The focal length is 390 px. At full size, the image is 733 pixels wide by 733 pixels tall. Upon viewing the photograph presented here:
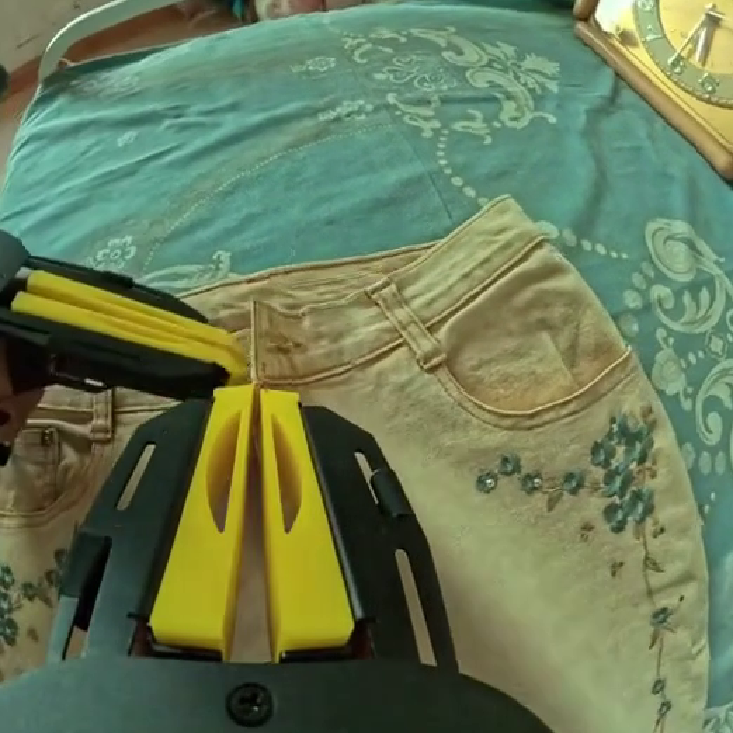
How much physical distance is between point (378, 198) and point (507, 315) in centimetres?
13.1

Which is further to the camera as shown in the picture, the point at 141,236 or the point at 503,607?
the point at 141,236

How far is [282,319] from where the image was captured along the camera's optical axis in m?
0.22

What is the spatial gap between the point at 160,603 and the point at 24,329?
4.14 inches

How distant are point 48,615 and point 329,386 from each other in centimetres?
21.0

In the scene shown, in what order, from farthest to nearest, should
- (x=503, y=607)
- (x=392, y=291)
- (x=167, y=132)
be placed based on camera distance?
(x=167, y=132) → (x=392, y=291) → (x=503, y=607)

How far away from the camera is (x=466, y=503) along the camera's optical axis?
0.20 meters

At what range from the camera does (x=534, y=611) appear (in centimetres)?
17.5

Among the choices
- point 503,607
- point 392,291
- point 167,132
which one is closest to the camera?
point 503,607

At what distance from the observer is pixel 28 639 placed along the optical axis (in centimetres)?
13.1

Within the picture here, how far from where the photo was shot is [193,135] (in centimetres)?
31.4

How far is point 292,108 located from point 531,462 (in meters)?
0.35

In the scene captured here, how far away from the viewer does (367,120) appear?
32.9 centimetres

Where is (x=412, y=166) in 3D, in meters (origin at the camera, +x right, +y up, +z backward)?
(0.044, 0.159, -0.304)

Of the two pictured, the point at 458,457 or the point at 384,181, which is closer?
the point at 458,457

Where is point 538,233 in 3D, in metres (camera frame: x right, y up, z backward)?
(0.110, 0.081, -0.235)

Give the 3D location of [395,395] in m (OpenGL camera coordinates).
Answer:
(0.016, -0.015, -0.215)

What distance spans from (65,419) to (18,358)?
111mm

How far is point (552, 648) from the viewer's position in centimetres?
16.8

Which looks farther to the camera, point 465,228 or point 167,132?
point 167,132

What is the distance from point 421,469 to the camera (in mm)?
200

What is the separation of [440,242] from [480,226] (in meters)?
0.03

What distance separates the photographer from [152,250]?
257mm
